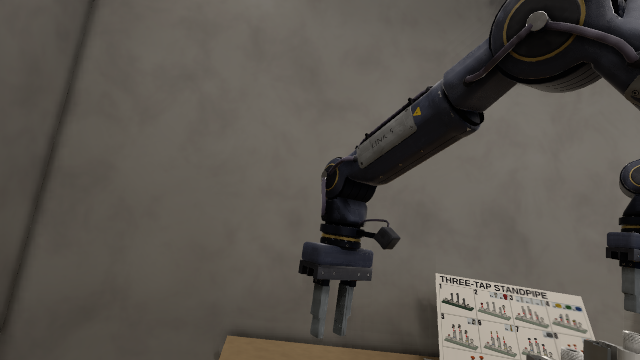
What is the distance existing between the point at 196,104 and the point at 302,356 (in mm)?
815

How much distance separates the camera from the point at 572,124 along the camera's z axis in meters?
1.251

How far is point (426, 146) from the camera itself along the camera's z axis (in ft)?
1.273

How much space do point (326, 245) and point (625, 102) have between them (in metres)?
1.526

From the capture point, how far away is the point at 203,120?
40.94 inches

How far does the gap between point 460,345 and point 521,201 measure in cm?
59.0

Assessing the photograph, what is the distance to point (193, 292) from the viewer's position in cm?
97.4

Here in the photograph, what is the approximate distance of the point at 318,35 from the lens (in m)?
1.136

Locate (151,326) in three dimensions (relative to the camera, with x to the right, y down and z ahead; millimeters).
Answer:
(-489, 425, 946)

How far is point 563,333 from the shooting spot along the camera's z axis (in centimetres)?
89.7

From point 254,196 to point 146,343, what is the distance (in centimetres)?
51.9

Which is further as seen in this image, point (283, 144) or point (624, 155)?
point (624, 155)

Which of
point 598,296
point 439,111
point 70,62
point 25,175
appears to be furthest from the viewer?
point 598,296

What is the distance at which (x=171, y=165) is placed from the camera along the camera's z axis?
1.008 meters

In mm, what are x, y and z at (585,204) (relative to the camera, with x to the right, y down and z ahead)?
(991, 91, 1217)

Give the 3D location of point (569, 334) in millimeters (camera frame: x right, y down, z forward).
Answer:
(685, 424, 895)

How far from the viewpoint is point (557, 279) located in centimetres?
116.2

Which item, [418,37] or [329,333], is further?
[418,37]

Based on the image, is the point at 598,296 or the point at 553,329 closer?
the point at 553,329

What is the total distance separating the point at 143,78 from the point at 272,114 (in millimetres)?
416

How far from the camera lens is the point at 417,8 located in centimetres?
120.9

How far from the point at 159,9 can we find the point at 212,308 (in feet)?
3.167

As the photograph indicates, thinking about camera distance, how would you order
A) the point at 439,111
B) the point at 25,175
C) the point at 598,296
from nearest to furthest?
the point at 439,111, the point at 25,175, the point at 598,296
